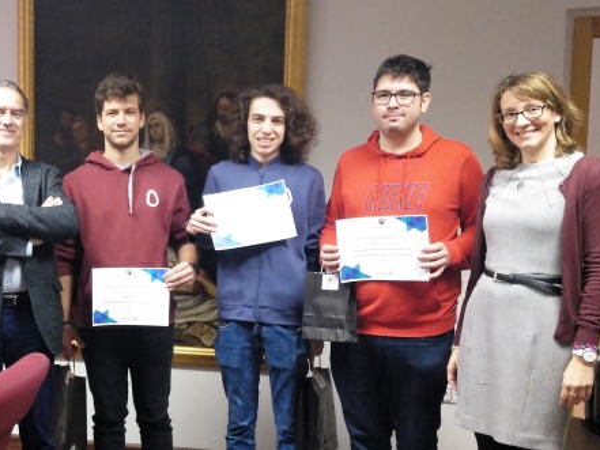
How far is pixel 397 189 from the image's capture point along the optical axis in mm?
2052

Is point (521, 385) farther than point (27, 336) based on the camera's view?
No

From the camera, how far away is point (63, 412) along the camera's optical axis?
229 centimetres

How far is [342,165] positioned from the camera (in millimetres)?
2217

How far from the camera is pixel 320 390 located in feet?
7.40

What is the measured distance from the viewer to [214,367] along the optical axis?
3.20 metres

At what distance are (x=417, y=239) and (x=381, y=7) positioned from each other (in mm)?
1526

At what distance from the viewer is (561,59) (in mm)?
2901

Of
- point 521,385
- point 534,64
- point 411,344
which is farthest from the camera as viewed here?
point 534,64

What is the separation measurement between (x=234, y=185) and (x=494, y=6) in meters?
1.61

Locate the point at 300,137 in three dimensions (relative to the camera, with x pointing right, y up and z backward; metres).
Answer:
(0.00, 0.31, -2.23)

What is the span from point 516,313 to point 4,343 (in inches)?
64.7

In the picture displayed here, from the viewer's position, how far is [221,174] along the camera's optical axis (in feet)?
7.43

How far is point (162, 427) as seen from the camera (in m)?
2.35

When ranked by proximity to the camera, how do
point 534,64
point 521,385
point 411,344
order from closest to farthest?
point 521,385
point 411,344
point 534,64

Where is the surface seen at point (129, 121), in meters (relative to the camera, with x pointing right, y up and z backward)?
(-0.62, 0.38, -2.26)

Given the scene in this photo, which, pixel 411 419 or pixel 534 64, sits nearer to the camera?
pixel 411 419

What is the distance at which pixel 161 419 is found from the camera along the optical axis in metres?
2.34

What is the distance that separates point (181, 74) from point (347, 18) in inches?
34.3

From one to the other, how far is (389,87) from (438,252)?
55 centimetres

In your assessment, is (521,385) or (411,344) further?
(411,344)

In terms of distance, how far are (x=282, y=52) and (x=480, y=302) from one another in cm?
178

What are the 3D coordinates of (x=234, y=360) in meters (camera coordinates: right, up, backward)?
(-0.23, -0.47, -2.14)
